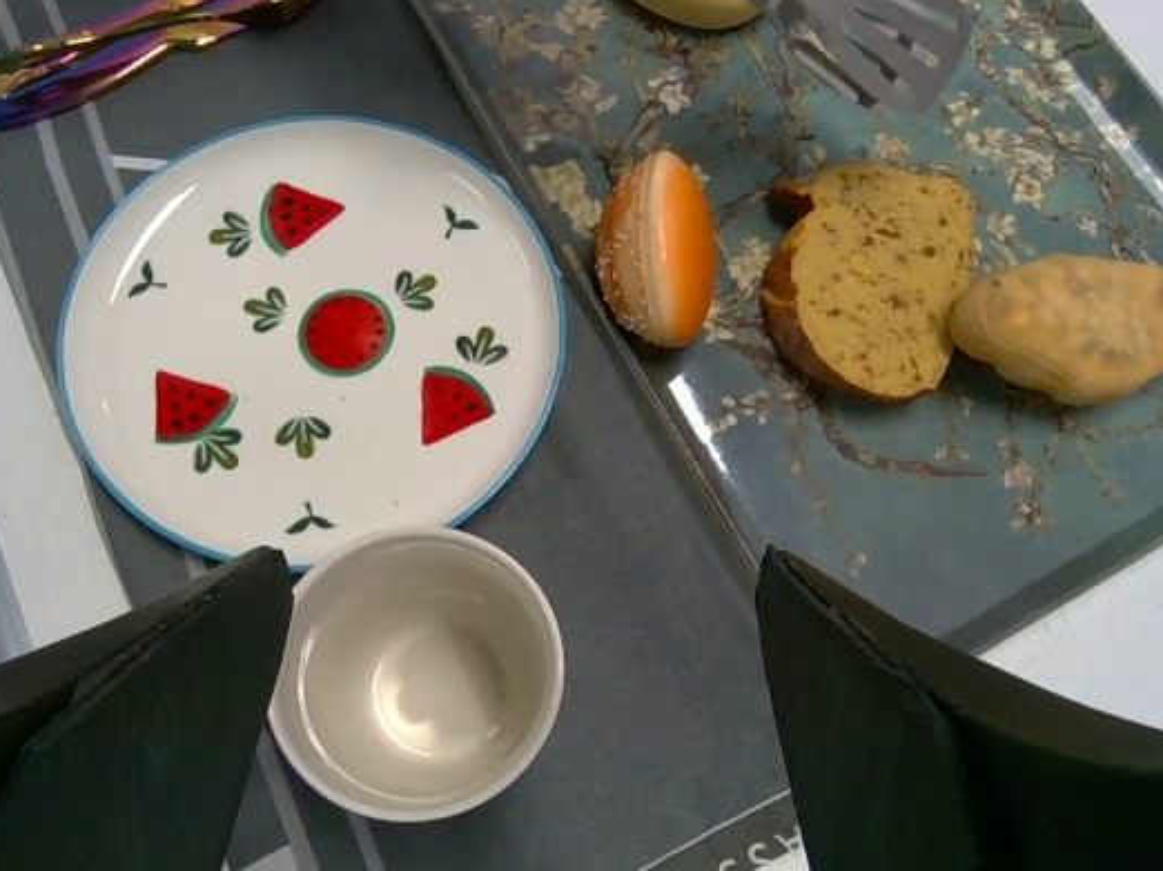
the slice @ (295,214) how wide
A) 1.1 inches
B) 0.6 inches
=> A)
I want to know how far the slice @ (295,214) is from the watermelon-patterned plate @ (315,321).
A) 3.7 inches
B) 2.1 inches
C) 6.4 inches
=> B)
